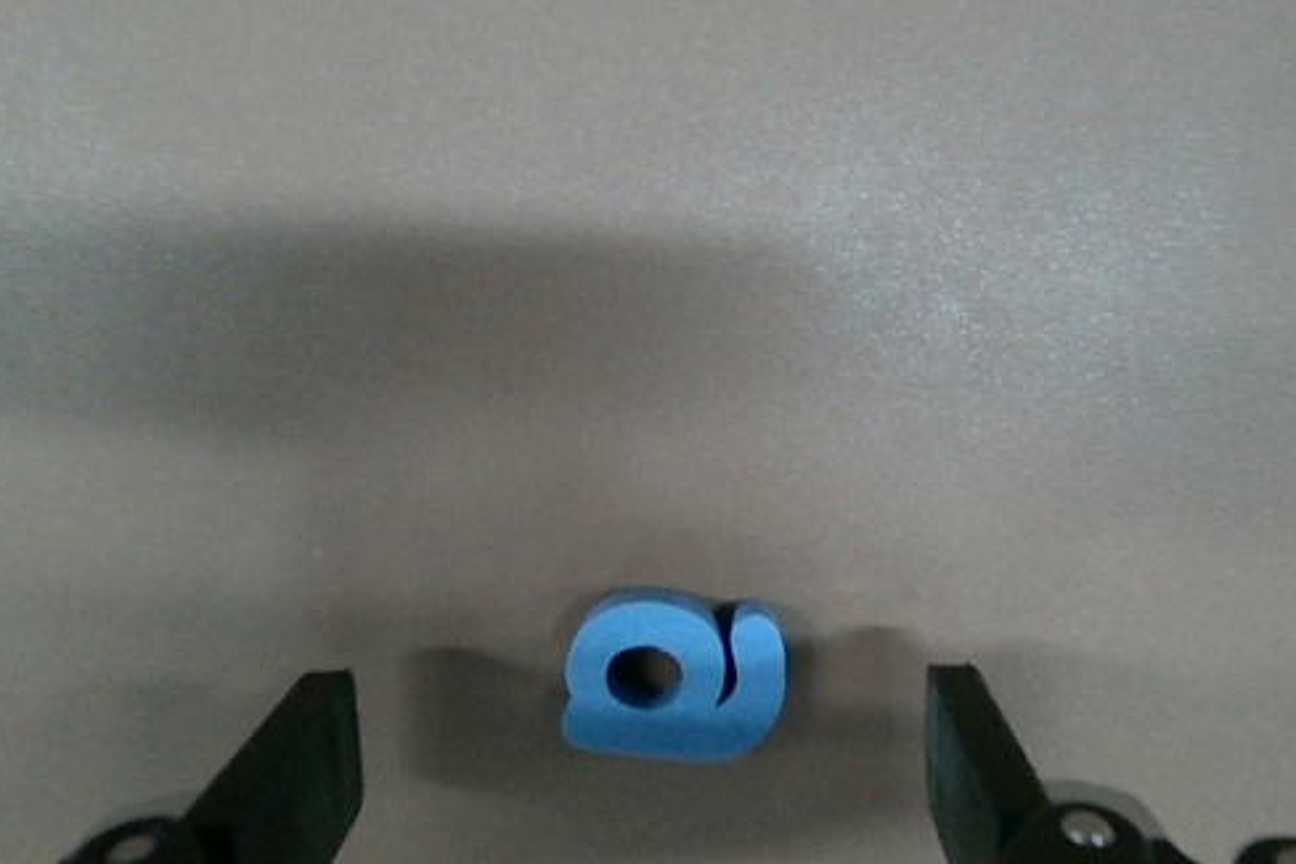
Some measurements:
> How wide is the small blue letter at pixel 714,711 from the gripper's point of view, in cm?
That'd be about 3.3 centimetres.
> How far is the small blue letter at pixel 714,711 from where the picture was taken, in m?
Roughly 0.154 metres.
